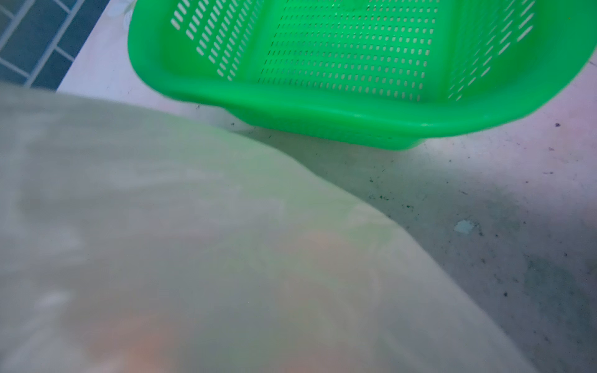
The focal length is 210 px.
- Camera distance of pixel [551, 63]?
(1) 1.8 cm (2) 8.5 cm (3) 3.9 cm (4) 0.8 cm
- 2
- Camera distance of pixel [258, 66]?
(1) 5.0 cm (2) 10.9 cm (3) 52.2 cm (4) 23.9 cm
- 4
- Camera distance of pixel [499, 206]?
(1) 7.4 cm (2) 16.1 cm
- 2
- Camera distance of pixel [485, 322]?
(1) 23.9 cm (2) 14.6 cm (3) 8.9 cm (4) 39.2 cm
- 2
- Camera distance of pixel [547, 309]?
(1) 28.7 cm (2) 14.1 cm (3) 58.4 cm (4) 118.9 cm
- 2
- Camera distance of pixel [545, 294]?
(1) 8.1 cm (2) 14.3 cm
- 2
